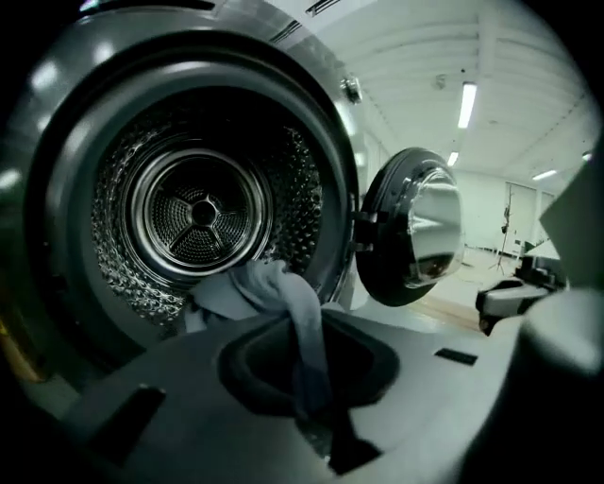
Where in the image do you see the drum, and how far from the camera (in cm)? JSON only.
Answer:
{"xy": [198, 213], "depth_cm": 45.6}

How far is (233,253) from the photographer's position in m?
0.58

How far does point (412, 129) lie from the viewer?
2.35 metres

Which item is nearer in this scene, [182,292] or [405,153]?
[405,153]

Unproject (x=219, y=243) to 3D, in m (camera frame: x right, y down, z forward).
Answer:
(-0.341, 0.011, 0.535)

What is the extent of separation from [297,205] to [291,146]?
0.21 meters

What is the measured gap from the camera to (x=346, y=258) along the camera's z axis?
1.043ft

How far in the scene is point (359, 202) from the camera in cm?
30.0

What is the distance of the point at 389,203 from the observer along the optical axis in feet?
0.86

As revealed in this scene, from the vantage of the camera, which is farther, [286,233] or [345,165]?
[286,233]

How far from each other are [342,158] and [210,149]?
474 mm

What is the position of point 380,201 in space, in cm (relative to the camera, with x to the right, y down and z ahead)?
(15.9, -7.9, 26.3)

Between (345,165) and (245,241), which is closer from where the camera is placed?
(345,165)

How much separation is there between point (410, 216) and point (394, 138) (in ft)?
14.54

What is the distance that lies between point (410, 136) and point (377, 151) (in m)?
1.16

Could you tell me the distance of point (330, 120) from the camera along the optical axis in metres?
0.19

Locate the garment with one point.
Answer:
(282, 293)

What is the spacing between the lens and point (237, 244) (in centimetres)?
59.0

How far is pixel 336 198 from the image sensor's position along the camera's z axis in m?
0.27
